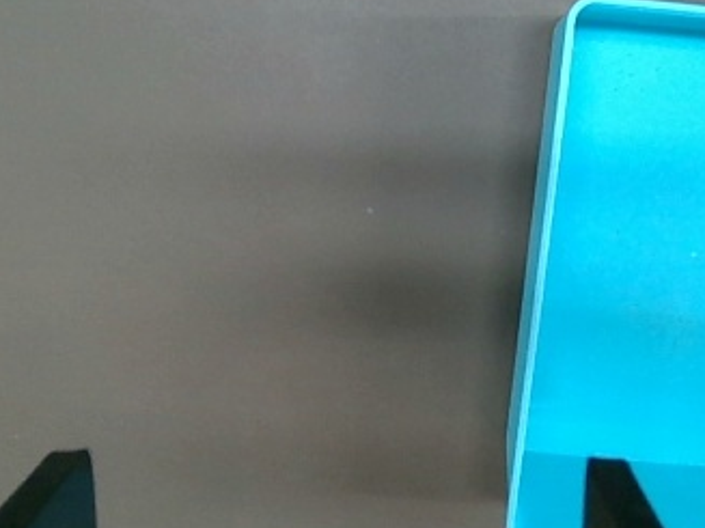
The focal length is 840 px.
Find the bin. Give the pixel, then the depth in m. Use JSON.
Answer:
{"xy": [540, 238], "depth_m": 0.458}

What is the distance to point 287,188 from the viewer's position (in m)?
0.56

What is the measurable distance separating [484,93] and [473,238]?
0.315 ft

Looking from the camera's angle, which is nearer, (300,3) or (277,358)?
(300,3)

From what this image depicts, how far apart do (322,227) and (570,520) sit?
0.788 feet

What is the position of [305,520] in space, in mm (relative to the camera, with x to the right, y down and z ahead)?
(-33, 183, 624)

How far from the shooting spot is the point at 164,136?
55.2 centimetres

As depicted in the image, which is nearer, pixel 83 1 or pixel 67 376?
pixel 83 1

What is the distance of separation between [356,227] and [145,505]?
0.851 ft

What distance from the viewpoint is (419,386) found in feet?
1.93

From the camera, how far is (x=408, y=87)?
1.734 ft

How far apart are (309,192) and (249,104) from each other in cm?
7.0

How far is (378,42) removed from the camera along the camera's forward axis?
1.713 feet

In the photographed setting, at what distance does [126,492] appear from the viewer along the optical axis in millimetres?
630

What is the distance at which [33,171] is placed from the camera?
0.57m

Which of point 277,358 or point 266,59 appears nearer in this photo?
point 266,59

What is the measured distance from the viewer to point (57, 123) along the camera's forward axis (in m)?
0.56

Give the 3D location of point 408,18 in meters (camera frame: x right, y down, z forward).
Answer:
(0.036, -0.156, 0.516)
